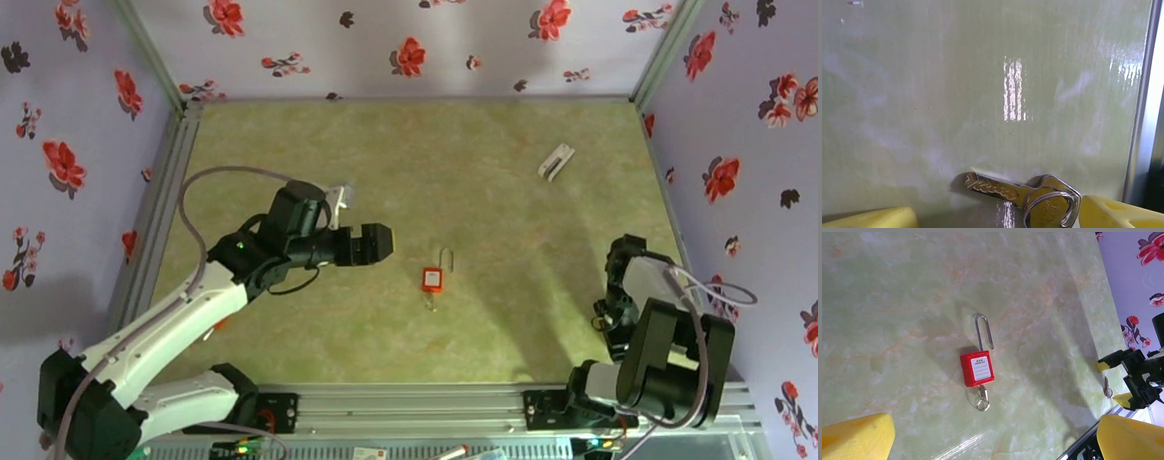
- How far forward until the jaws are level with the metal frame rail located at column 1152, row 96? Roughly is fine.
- 1 inch
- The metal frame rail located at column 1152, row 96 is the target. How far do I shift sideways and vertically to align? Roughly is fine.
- right: 3 inches and up: 2 inches
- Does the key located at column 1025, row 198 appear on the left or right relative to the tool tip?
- right
